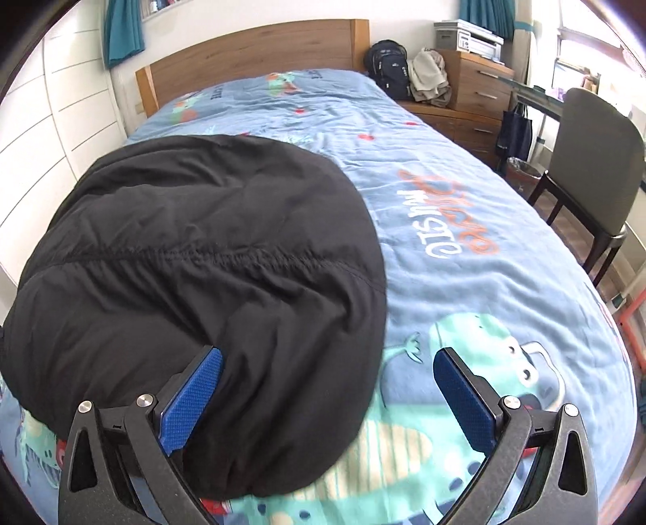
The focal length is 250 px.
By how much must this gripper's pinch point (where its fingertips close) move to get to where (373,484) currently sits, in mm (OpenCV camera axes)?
(33, 122, 9)

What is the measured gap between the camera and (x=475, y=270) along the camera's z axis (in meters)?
0.256

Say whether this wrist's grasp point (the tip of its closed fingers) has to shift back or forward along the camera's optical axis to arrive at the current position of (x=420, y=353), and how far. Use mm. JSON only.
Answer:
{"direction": "forward", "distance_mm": 73}

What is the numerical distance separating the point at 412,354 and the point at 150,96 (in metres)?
2.012

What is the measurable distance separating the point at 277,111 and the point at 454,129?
1.126 metres

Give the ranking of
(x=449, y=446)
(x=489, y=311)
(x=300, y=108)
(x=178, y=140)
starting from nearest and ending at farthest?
(x=449, y=446) → (x=178, y=140) → (x=489, y=311) → (x=300, y=108)

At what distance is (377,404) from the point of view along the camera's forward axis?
6.99 inches

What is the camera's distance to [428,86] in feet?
3.580

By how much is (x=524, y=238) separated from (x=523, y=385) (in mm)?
234

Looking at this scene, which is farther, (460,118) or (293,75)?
(460,118)

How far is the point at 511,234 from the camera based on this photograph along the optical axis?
0.296 metres

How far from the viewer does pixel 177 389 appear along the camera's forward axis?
0.071m

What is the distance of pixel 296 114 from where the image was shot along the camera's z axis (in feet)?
2.397

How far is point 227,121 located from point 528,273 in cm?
104.0

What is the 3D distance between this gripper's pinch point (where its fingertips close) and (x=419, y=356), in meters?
0.111

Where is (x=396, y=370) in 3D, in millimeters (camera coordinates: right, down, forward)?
(58, 80, 194)

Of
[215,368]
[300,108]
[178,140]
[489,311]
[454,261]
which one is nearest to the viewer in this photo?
[215,368]

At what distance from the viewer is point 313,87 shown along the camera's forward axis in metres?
0.941

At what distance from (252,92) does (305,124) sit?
66.7 centimetres

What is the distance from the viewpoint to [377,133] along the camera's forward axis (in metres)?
0.563

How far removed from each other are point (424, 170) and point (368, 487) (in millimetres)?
471

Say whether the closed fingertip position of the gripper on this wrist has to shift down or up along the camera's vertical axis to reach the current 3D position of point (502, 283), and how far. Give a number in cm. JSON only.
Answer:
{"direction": "up", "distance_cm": 2.8}

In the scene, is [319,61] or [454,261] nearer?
[454,261]

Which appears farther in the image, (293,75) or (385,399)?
(293,75)

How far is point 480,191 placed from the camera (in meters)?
0.370

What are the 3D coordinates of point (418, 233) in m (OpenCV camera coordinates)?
(0.116, -0.054, 0.301)

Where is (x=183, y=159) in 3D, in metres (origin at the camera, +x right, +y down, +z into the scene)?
(-0.129, -0.104, 0.178)
